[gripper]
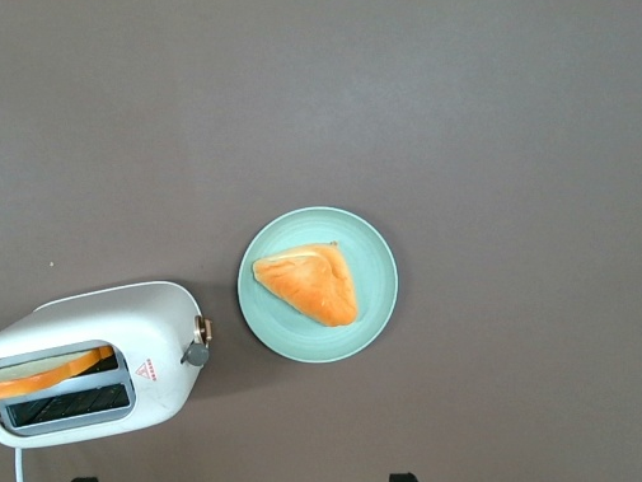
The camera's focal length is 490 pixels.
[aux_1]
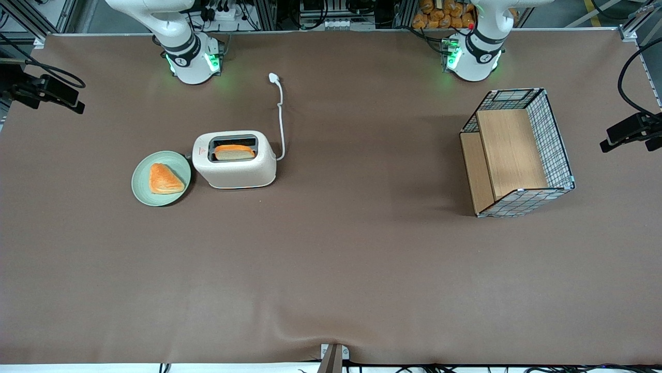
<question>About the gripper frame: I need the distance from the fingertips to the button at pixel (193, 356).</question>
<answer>36.4 cm</answer>
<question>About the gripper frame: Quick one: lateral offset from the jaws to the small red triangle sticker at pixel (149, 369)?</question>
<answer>12.3 cm left</answer>
